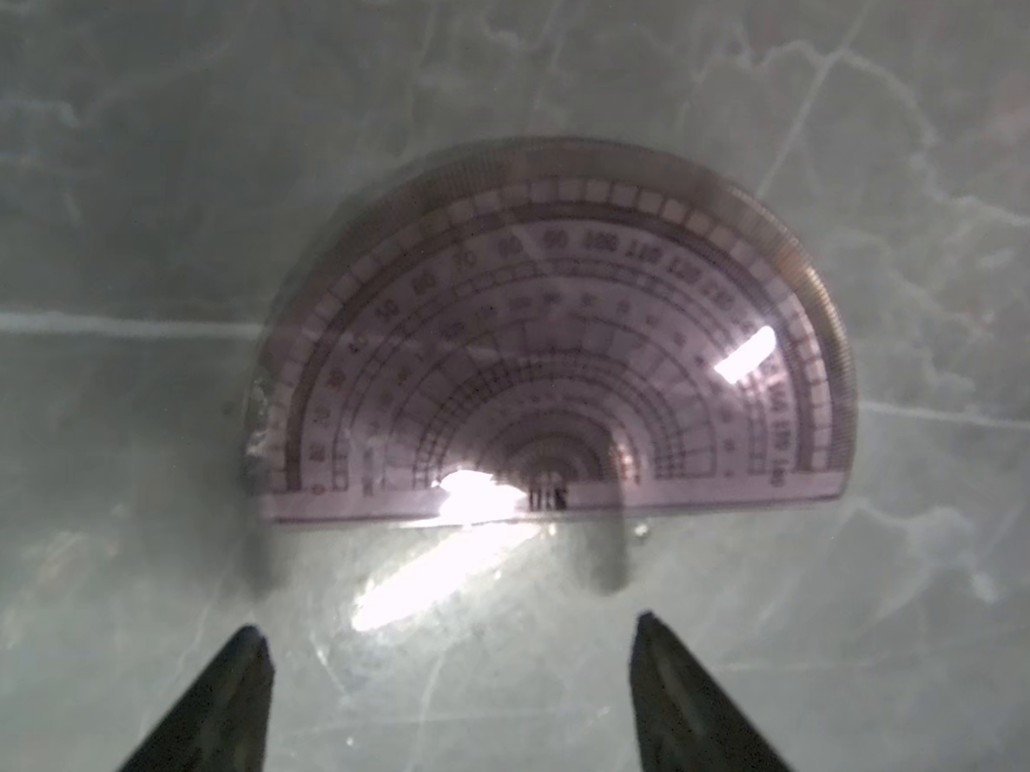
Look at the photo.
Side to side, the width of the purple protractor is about 57 millimeters.
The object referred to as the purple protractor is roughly 88 millimeters long.
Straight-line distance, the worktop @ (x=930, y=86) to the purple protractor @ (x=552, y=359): 62 millimeters.
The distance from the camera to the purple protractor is 91 millimeters.
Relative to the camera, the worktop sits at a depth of 79 millimeters.
